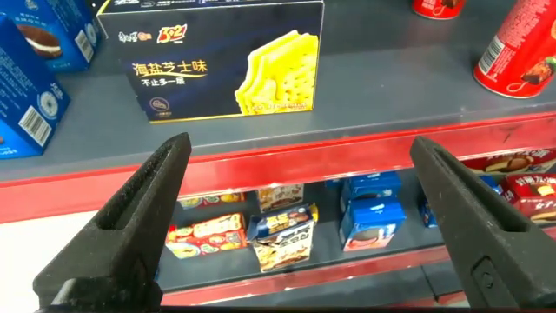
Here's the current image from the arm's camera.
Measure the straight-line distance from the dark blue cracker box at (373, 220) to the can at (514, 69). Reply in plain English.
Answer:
~0.303 m
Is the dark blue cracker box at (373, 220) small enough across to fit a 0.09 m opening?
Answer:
No.
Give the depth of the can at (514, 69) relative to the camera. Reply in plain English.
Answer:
Its depth is about 0.268 m.
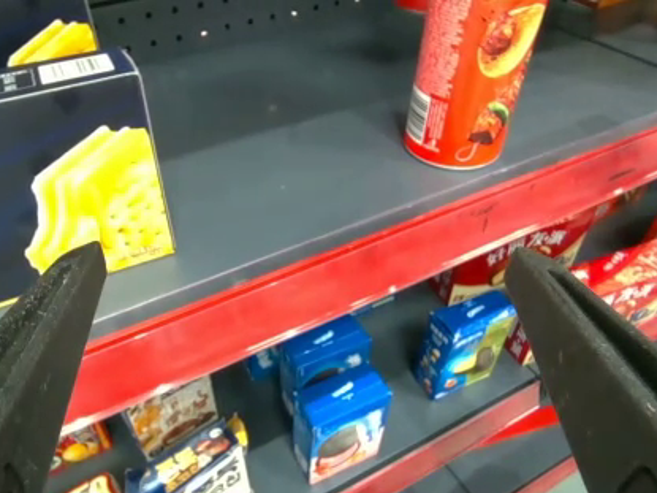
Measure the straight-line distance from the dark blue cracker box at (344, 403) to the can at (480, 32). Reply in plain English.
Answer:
~0.352 m
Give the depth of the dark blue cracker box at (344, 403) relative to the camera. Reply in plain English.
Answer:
Its depth is about 0.524 m.
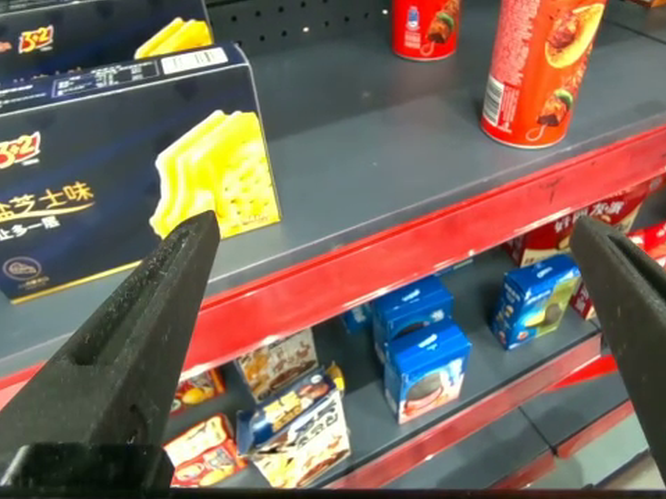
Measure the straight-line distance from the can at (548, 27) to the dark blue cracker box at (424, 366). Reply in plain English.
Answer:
~0.362 m
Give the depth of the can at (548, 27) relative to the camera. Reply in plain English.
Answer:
Its depth is about 0.284 m.
